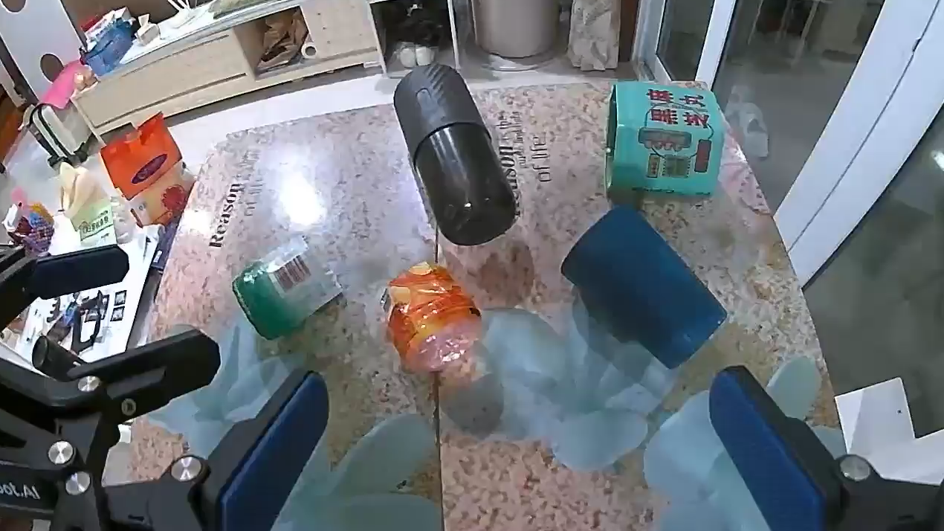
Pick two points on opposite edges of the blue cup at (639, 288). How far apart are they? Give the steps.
True size ≈ 11.3 cm
Opposite edges: (586, 230), (696, 350)
Size in the image = √((696 − 586)² + (350 − 230)²) = 163 px
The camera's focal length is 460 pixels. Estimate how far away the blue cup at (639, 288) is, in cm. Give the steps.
Distance = focal length × true size ÷ size in the image = 460 × 11.3 ÷ 163 = 31.9 cm
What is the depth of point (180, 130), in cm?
162.1
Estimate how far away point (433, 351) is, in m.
0.303
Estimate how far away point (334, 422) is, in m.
0.311
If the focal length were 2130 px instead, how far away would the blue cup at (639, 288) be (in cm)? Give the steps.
Distance = focal length × true size ÷ size in the image = 2130 × 11.3 ÷ 163 = 147.7 cm
